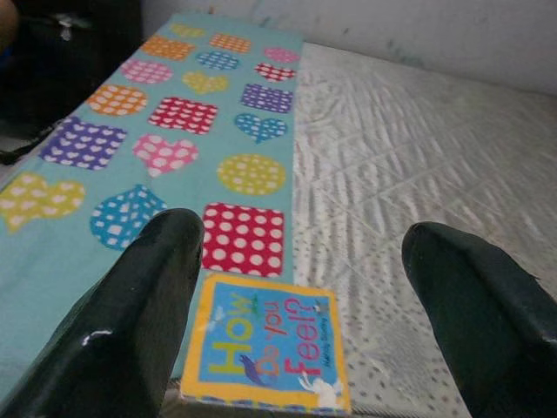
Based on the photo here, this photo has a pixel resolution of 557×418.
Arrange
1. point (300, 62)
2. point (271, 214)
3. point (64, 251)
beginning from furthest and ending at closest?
point (300, 62), point (271, 214), point (64, 251)

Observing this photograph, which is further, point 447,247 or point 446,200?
point 446,200

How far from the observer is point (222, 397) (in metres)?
0.364

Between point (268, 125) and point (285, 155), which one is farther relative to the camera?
point (268, 125)

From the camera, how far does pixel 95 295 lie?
0.204ft

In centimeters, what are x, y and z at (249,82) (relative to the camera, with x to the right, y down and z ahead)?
(-9.1, -35.9, 98.3)

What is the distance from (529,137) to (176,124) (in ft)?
3.479

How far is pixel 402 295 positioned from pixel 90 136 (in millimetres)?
624

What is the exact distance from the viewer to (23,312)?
398 mm

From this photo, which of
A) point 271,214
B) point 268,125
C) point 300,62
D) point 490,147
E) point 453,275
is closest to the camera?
point 453,275

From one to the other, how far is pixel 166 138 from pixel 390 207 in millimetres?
466

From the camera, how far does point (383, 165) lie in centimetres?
79.3

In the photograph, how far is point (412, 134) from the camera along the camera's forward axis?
94.0 cm

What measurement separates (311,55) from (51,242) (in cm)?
107.0

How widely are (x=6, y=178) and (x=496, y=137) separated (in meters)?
1.191

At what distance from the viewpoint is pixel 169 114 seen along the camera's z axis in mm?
782

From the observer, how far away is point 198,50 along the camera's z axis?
1067 millimetres

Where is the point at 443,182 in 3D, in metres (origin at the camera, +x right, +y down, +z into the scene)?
(0.361, -0.064, 0.788)

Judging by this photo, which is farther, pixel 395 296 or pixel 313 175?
pixel 313 175

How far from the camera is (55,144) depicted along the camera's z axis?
0.631 m

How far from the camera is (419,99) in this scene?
115.0cm

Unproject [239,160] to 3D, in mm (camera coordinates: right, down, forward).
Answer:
(-84, -100, 704)

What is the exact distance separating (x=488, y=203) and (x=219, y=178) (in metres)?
0.574
